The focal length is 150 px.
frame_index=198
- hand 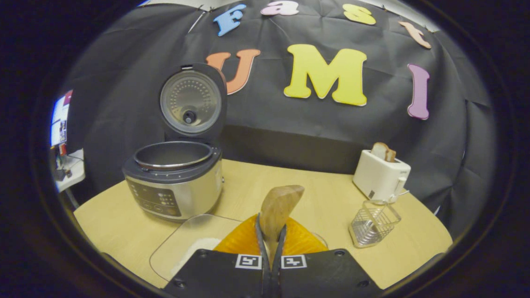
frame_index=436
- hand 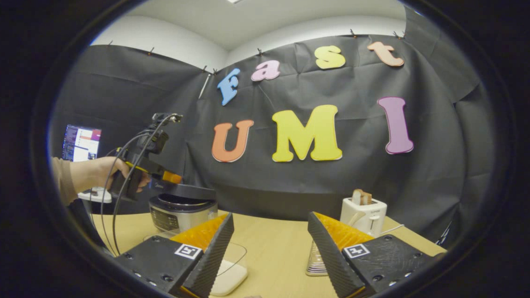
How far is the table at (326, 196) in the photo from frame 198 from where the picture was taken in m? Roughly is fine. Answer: 0.45 metres
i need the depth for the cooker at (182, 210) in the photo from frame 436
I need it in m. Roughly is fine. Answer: 0.37 metres
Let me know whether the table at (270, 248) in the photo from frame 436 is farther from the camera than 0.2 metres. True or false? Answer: true
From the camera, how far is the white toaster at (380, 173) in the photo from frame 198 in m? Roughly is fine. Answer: 0.39 metres
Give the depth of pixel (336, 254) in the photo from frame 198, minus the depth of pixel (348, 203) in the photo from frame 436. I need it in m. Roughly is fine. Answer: -0.42 metres
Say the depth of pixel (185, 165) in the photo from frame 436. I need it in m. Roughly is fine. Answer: 1.15 metres
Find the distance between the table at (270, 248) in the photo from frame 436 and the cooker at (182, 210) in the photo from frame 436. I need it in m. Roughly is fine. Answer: 0.31 metres
